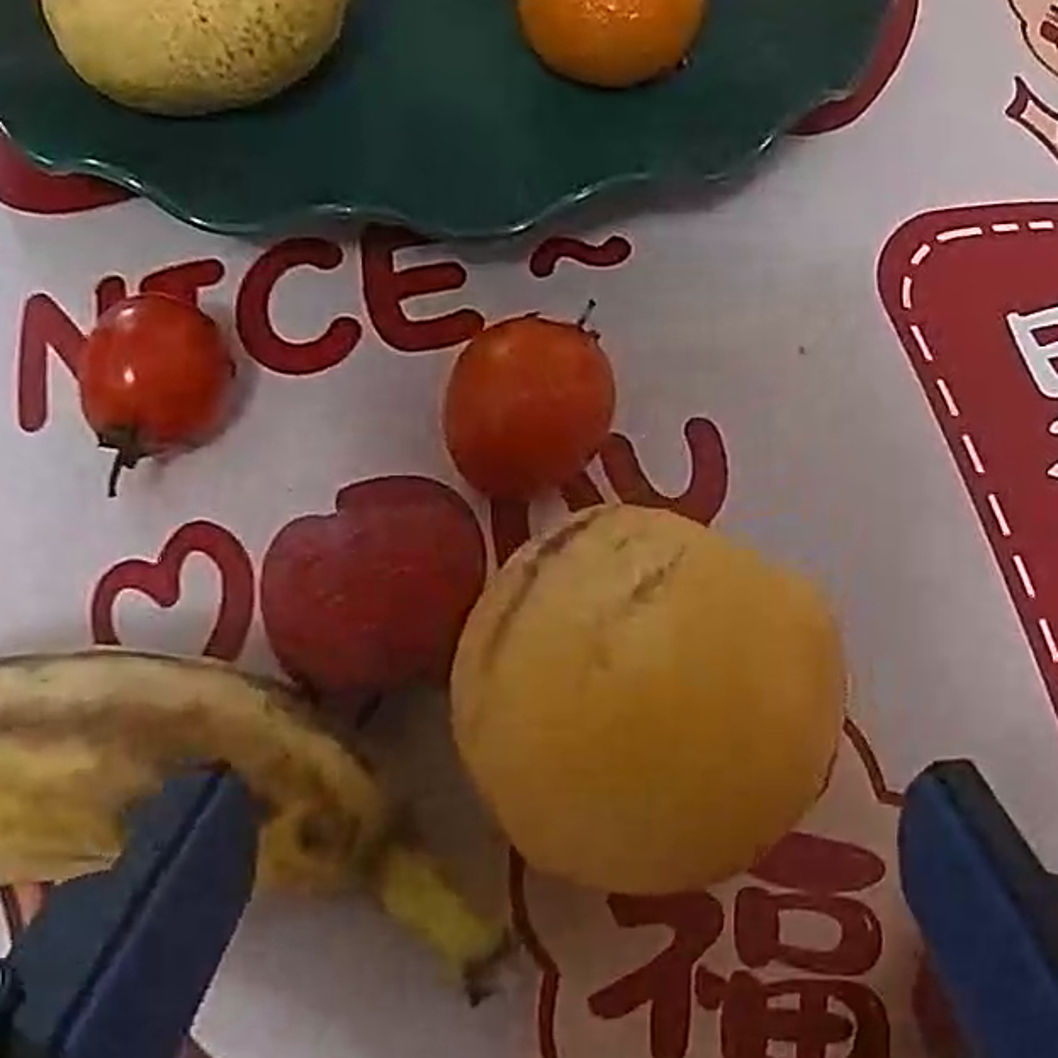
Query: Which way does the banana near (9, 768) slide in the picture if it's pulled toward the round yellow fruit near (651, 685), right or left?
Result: right
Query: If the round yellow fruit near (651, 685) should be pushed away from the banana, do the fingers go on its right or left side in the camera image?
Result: left
